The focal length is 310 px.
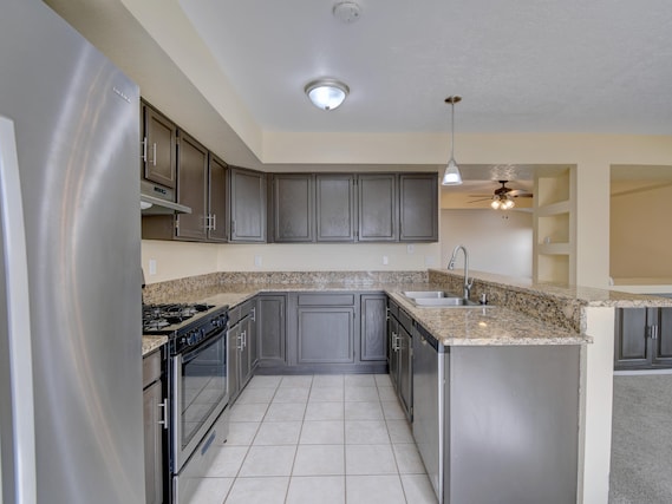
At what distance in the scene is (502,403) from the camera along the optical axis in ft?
4.60

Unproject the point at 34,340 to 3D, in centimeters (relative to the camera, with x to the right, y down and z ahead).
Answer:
(-61, 18, 66)

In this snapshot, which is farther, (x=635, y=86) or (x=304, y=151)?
(x=304, y=151)

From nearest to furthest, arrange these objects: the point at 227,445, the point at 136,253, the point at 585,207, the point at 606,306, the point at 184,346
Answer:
the point at 136,253, the point at 606,306, the point at 184,346, the point at 227,445, the point at 585,207

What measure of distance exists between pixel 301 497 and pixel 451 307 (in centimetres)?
141

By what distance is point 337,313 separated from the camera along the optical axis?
3280mm

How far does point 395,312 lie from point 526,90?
205 centimetres

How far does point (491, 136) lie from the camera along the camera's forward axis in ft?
10.5

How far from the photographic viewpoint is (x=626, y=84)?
2231mm

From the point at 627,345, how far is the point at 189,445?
4.20m

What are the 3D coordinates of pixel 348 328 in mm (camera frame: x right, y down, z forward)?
(145, 809, 3280)

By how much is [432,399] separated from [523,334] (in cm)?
55

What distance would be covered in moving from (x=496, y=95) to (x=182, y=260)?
3.07 m

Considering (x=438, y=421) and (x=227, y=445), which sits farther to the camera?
(x=227, y=445)

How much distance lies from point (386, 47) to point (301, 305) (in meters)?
2.37

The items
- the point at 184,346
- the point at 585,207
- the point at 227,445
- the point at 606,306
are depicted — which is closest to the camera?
the point at 606,306

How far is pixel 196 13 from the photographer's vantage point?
5.44 ft

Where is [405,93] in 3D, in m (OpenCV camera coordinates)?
(0.55, -1.24, 2.42)

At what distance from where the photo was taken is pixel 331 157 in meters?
3.25

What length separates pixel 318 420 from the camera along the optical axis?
2.39 meters

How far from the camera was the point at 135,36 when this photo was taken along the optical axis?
4.49ft

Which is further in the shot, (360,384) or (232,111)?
(360,384)

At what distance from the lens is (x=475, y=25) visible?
66.5 inches
